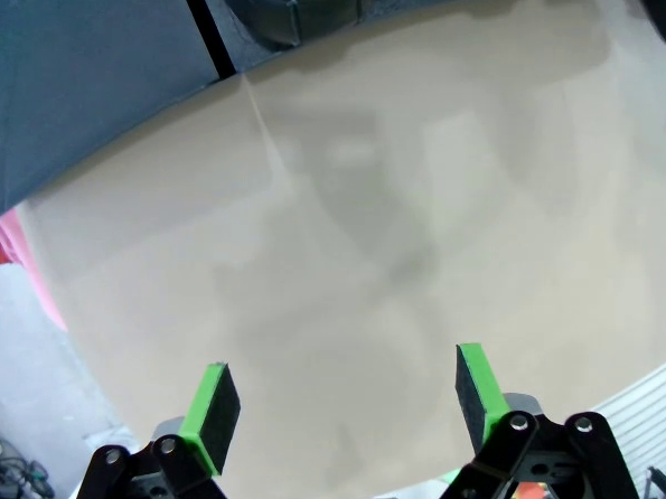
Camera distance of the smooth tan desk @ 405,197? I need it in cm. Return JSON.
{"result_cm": 28}
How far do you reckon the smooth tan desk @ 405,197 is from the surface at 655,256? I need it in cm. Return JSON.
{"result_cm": 24}
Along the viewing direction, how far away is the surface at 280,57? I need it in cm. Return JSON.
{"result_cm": 26}
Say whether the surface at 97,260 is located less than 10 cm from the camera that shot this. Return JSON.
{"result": false}
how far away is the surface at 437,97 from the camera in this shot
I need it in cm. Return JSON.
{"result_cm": 26}
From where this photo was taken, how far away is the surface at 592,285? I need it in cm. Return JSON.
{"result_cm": 29}
